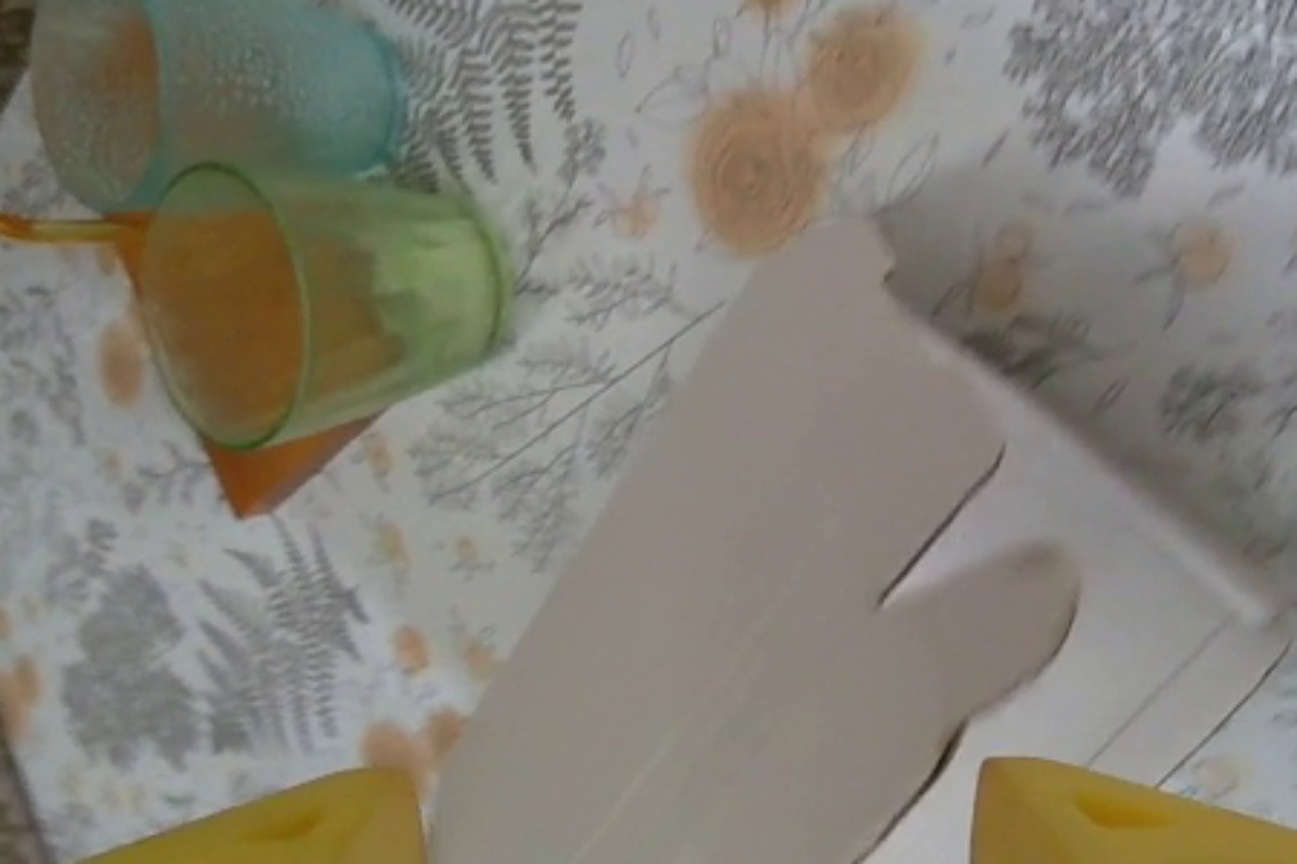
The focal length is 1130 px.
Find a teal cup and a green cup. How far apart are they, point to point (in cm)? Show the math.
Teal cup: at (200, 70), depth: about 32.0 cm
Green cup: at (316, 290), depth: about 30.4 cm
Offset in the image plane: about 7.5 cm
Depth offset = 32.0 - 30.4 = 1.6 cm
Total distance = sqrt(offset in the image plane^2 + depth offset^2) = sqrt(7.5^2 + 1.6^2) = 7.7 cm
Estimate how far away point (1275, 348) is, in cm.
24.8
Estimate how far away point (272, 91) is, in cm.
34.4
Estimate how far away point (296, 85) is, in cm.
35.2
